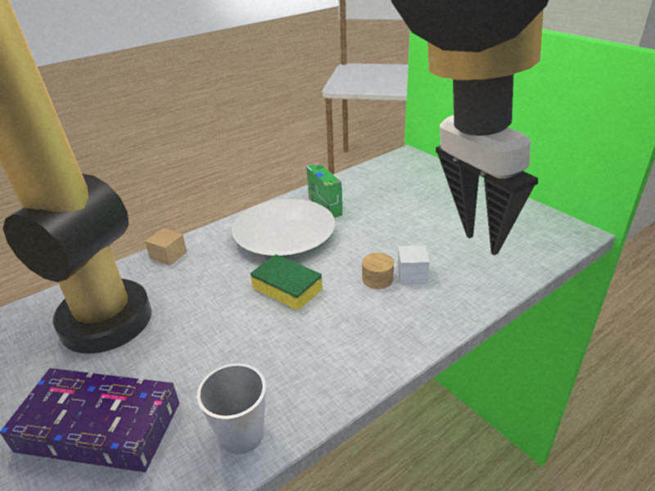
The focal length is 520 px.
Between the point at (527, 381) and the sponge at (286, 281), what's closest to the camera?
sponge at (286, 281)
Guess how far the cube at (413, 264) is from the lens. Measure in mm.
780
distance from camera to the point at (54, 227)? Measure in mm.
599
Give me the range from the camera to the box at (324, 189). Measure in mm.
942
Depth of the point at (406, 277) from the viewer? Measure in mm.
795
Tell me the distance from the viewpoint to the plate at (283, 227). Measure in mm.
942
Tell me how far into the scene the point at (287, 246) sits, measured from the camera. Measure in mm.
891
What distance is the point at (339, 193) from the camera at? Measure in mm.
942
